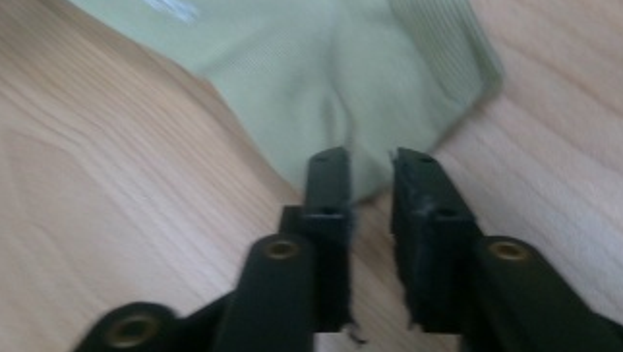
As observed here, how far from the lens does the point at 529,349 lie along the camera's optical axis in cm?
5.1

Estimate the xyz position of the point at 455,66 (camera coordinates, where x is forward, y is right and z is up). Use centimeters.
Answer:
(10.3, 3.6, 2.7)

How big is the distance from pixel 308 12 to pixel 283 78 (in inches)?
0.86

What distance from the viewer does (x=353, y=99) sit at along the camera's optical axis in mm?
106

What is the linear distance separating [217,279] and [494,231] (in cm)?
7.9

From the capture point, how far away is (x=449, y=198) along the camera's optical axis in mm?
77

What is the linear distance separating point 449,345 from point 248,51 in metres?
0.093

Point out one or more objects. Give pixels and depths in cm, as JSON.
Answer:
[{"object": "ribbed cuff", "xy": [432, 22], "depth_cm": 10.5}]

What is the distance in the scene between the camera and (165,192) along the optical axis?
0.131 meters

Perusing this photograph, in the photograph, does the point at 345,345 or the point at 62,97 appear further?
the point at 62,97

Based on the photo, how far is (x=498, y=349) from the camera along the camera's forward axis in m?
0.062

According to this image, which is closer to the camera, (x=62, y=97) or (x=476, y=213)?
(x=476, y=213)

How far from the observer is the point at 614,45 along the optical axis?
0.388 ft

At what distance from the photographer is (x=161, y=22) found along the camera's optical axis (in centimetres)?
12.3

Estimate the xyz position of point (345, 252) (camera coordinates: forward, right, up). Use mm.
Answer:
(76, 6, -14)

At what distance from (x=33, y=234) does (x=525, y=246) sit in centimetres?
13.9

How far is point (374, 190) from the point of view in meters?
0.100
